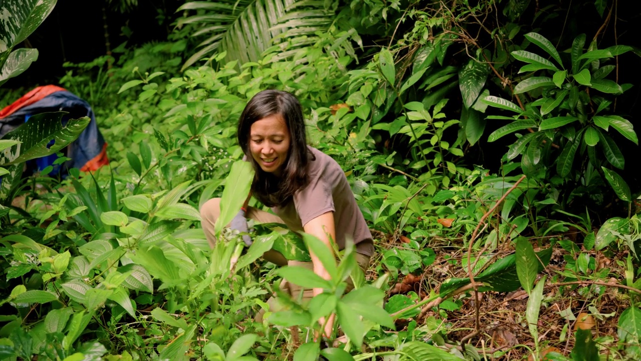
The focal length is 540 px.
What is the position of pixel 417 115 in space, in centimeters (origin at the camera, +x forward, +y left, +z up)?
(243, -44, 29)

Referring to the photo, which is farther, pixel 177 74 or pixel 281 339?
pixel 177 74

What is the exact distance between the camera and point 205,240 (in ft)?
6.64

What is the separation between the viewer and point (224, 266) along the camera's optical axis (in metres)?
1.21

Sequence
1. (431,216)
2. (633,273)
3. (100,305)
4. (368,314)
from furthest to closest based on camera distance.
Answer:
(431,216)
(633,273)
(100,305)
(368,314)

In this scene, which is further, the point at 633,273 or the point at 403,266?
the point at 403,266

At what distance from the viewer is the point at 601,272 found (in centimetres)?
165

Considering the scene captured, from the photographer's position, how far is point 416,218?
7.64 ft

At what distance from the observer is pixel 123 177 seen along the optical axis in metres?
2.91

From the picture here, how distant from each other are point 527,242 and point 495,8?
1495 mm

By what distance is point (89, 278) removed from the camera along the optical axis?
67.4 inches

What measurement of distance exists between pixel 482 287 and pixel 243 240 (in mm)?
615

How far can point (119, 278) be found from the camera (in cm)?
135

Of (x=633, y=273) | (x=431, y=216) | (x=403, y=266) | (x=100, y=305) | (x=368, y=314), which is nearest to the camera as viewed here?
(x=368, y=314)

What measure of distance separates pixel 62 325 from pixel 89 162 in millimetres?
2820

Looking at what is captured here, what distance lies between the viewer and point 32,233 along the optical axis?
6.55 feet

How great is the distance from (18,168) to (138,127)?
247 centimetres

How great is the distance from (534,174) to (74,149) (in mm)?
3245

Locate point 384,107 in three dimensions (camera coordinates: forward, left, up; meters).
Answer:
(2.73, -0.32, 0.37)

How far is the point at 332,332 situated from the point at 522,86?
121 centimetres

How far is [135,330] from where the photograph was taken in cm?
160

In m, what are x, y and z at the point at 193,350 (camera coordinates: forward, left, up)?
(1.41, 0.33, -0.44)

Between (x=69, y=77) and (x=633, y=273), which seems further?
(x=69, y=77)
